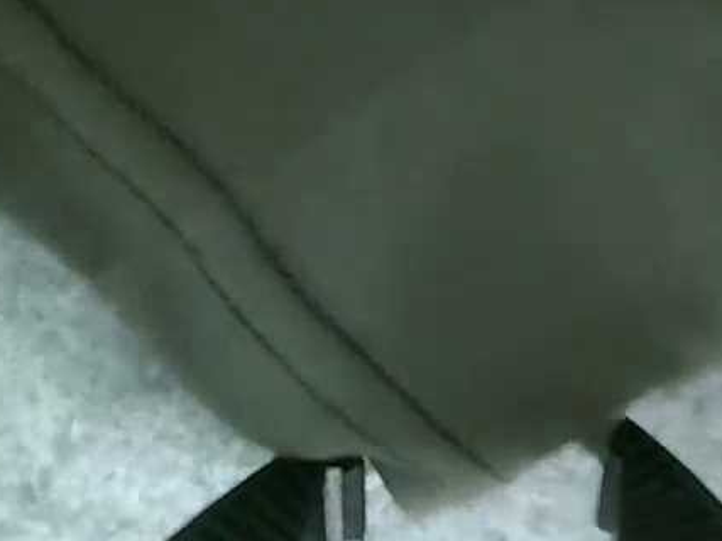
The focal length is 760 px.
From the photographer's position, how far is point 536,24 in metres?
0.097

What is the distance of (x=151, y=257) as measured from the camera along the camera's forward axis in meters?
0.105

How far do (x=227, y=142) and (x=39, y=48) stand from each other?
0.024 metres

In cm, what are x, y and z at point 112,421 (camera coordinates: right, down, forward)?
(-3.7, 2.3, 11.7)

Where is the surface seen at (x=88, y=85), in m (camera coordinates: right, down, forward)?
(-0.034, -0.023, 0.098)

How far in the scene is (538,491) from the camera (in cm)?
12.1

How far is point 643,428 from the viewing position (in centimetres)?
11.5

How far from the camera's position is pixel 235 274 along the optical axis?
4.23 inches

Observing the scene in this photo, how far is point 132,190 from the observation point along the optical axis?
103mm

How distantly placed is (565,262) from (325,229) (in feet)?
0.113

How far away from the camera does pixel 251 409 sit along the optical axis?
4.46 inches

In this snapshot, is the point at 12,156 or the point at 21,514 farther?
the point at 21,514

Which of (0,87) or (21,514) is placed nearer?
(0,87)

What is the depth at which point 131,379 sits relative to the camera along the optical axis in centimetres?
11.4

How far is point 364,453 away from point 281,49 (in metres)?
0.060

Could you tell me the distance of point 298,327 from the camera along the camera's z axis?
0.363 feet

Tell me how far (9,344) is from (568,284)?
0.080 metres

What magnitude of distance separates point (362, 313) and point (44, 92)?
5.0 centimetres

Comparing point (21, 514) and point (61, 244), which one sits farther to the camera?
point (21, 514)

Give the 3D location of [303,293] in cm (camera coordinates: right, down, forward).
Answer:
(-0.8, 0.3, 11.0)

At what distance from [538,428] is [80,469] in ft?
0.234
